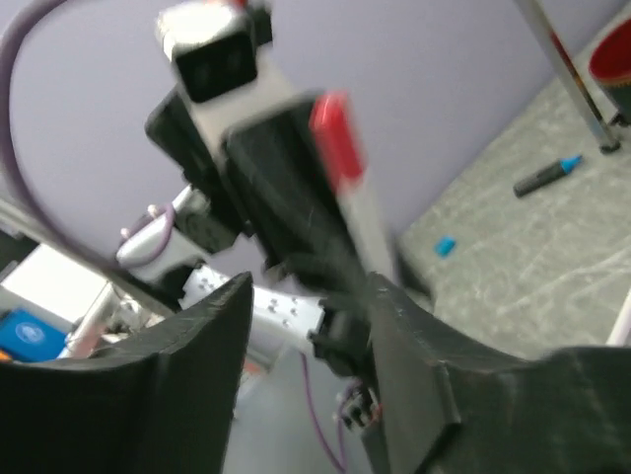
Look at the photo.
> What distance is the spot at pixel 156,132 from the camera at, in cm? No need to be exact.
27cm.
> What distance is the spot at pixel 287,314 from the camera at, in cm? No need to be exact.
50cm.
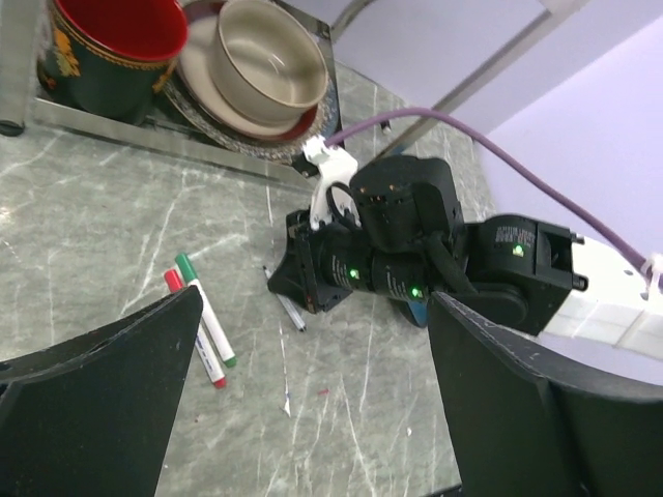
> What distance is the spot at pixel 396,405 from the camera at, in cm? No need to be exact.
51cm.
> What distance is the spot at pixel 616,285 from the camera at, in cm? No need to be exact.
27cm.
